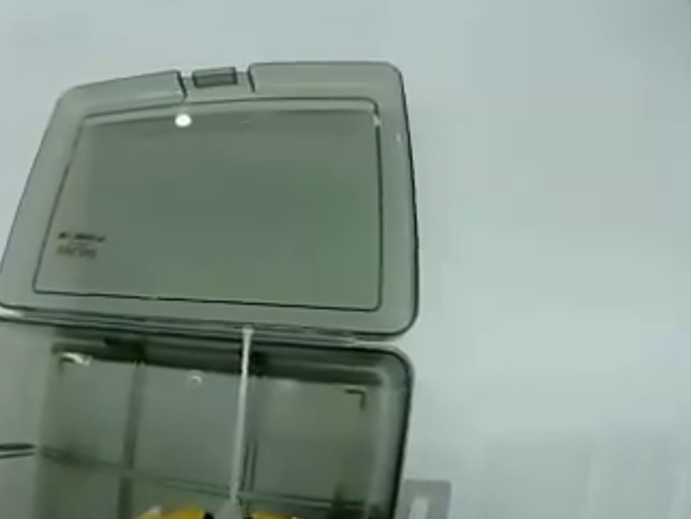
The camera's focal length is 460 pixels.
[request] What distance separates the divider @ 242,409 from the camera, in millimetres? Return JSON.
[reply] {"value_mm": 164}
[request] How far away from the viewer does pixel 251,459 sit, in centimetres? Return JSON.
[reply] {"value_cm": 16.2}
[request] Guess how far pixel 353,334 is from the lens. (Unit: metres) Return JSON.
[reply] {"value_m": 0.141}
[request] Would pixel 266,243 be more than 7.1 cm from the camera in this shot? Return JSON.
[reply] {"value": true}
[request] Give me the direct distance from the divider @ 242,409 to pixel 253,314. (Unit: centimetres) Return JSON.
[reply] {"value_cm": 4.2}
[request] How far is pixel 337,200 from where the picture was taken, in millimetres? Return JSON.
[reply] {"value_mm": 172}
